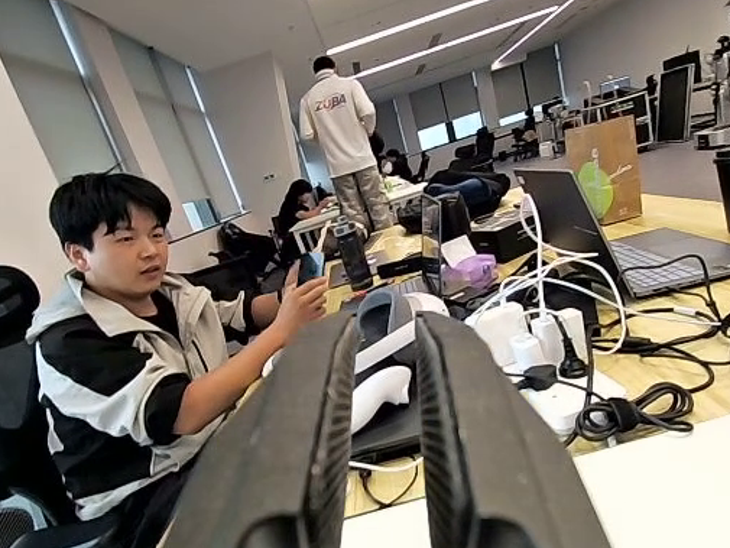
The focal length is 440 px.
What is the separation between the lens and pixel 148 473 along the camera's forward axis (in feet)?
2.796

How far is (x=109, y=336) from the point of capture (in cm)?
84.3

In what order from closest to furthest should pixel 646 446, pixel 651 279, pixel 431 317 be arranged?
pixel 431 317
pixel 646 446
pixel 651 279

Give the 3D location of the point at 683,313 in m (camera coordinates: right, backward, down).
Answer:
(0.458, -0.607, 0.056)

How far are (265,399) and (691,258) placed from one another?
0.908 metres

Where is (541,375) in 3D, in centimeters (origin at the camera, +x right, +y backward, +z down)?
(21.4, -51.2, 12.3)

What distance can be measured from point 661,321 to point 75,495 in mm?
1081

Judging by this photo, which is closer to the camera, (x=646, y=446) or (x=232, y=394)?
(x=646, y=446)

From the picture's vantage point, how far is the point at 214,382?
2.731 feet

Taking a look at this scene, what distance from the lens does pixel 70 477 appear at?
2.784 feet

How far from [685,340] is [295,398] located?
0.640 metres

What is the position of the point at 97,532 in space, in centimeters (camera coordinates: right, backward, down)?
(-46.4, -75.2, 45.1)

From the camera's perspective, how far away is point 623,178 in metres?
1.117

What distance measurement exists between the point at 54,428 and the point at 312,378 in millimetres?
1007

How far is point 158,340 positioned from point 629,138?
1.188 meters

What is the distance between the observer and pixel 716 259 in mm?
716

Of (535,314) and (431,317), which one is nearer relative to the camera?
(431,317)

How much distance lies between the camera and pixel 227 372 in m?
0.843

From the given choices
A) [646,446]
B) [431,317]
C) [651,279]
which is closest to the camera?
[431,317]

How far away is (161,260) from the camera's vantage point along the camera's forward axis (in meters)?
0.894

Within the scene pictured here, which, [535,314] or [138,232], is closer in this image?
[535,314]

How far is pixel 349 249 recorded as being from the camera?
4.082 feet

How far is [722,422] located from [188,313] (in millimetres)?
929
